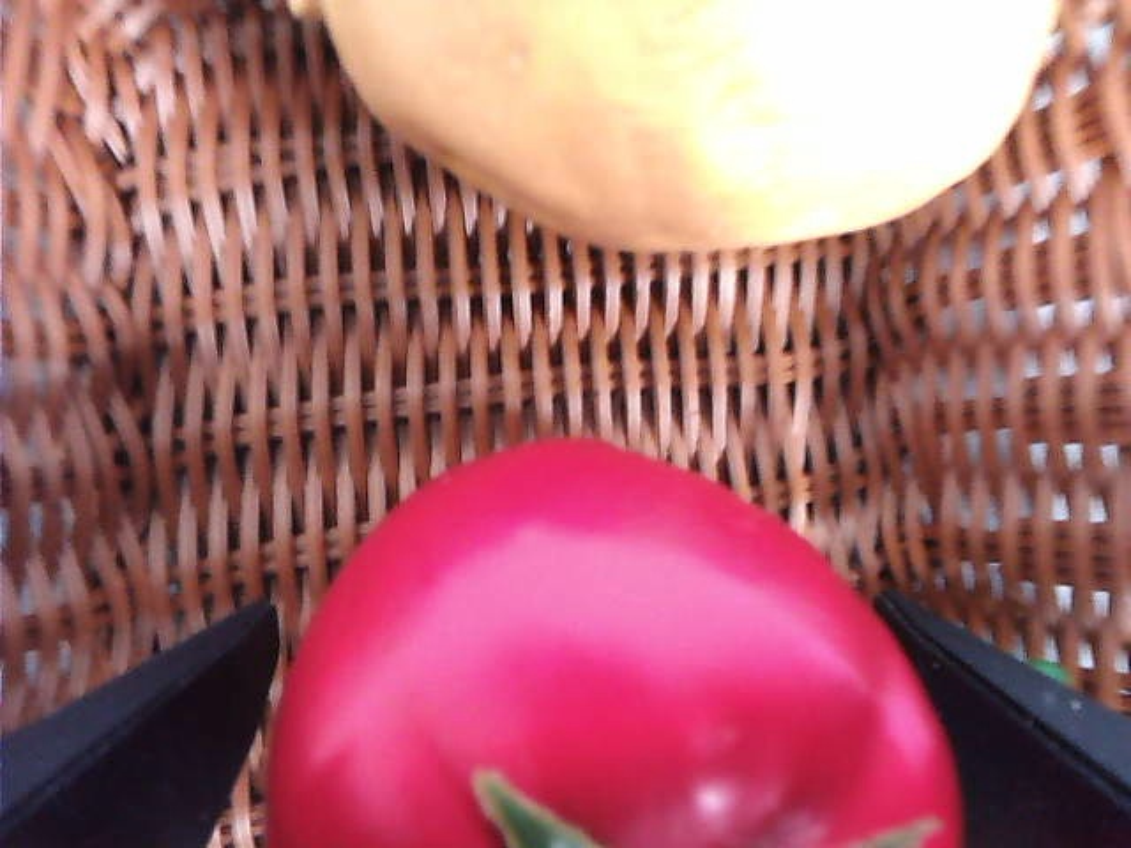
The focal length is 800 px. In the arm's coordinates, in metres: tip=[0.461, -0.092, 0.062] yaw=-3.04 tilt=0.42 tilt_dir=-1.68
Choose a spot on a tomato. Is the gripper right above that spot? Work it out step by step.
Tomato: pixel (575, 622)
Going straight down, the gripper lands at: (585, 618)
Gap right in the picture ≈ -0.006 m
Gap up in the picture ≈ 0.009 m
Picture right, in the arm's axes = (cos(yaw), sin(yaw)) = (cos(-3.04), sin(-3.04)) = (-0.995, -0.101)
Picture up, in the arm's axes = (-sin(yaw), cos(yaw)) = (0.101, -0.995)
Move = gap right × picture right + gap up × picture up = -0.006 × (-0.995, -0.101) + 0.009 × (0.101, -0.995) = (0.007, -0.008) m
Target = tip + move = (0.461, -0.092) + (0.007, -0.008) = (0.468, -0.100) m
Length of the move = √(0.007² + (-0.008)²) = 0.011 m
Lined up (within 0.02 m)? 0.011 < 0.02, so yes
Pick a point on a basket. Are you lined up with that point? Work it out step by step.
Basket: pixel (273, 322)
Going straight down, the gripper lands at: (585, 618)
Gap right in the picture ≈ -0.052 m
Gap up in the picture ≈ 0.049 m
Picture right, in the arm's axes = (cos(yaw), sin(yaw)) = (cos(-3.04), sin(-3.04)) = (-0.995, -0.101)
Picture up, in the arm's axes = (-sin(yaw), cos(yaw)) = (0.101, -0.995)
Move = gap right × picture right + gap up × picture up = -0.052 × (-0.995, -0.101) + 0.049 × (0.101, -0.995) = (0.057, -0.044) m
Target = tip + move = (0.461, -0.092) + (0.057, -0.044) = (0.518, -0.136) m
Length of the move = √(0.057² + (-0.044)²) = 0.072 m
Lined up (within 0.02 m)? 0.072 ≥ 0.02, so no
